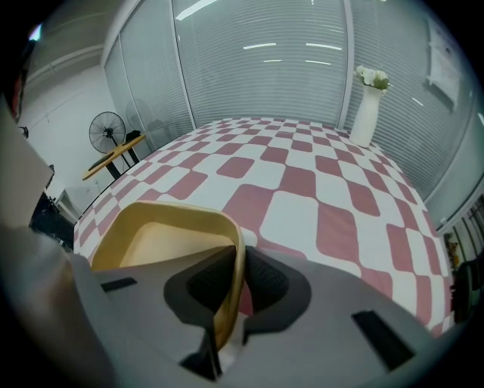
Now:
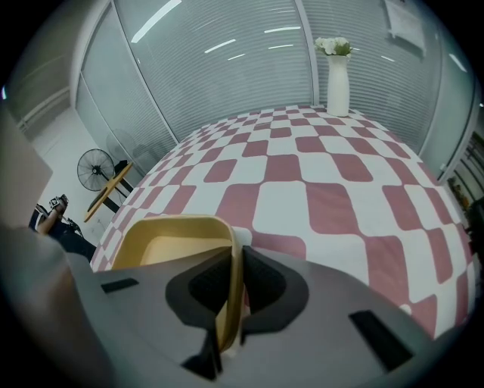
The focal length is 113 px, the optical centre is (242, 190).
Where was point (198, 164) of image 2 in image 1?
[214, 154]
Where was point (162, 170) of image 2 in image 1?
[174, 150]
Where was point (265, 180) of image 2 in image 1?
[280, 189]
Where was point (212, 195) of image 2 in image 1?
[222, 189]
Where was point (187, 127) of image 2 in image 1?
[208, 115]
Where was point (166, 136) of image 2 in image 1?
[186, 118]
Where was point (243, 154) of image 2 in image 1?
[262, 157]
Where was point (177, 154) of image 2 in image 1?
[193, 138]
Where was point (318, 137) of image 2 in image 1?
[337, 161]
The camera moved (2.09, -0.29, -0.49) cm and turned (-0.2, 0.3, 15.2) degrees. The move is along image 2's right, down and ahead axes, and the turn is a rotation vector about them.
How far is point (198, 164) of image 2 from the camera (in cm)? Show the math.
Match in image 1: (214, 154)
Lens distortion: small
Corrected for the turn = (214, 154) rotated by (0.2, -0.3, -15.2) degrees = (205, 162)
Shift in x = 205 - 198 = 7 px, too small to triangulate
Depth ≈ 32.1 cm
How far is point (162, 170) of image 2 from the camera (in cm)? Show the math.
Match in image 1: (174, 150)
Lens distortion: too large to triangulate
Depth ≈ 39.2 cm
